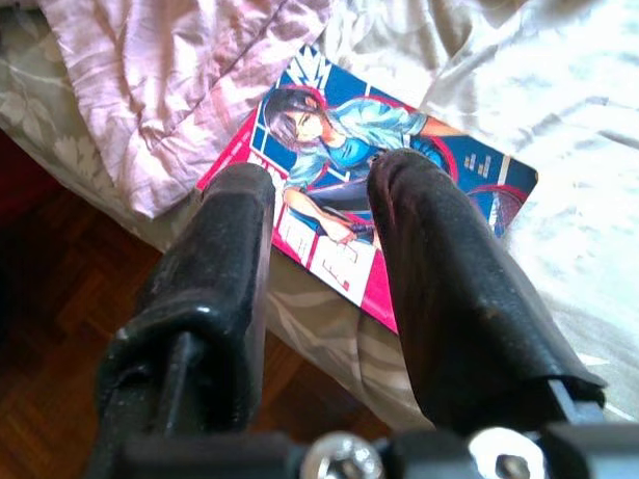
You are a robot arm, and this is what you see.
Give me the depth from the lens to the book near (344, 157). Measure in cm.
approximately 31.8 cm
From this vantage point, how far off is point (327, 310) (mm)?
approximately 315 mm
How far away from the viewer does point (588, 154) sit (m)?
approximately 0.313 m
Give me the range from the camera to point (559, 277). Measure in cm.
approximately 29.1 cm
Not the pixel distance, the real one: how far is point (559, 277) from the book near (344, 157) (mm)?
approximately 176 mm
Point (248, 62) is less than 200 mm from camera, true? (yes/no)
no
